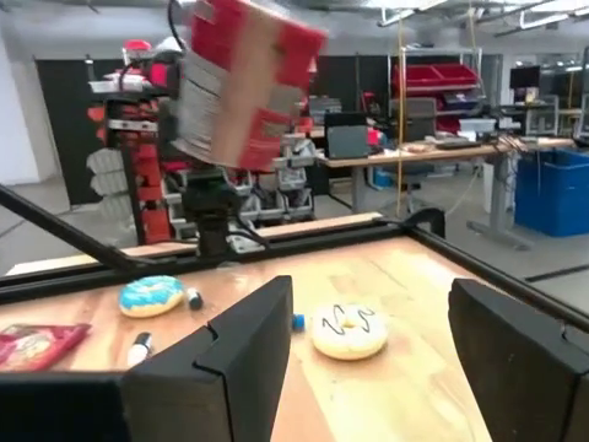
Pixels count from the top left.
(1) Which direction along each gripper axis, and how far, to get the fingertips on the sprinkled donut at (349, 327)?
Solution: 0.008 m right, 0.203 m down and 0.270 m forward.
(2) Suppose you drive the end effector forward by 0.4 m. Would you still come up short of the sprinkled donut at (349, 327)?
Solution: No.
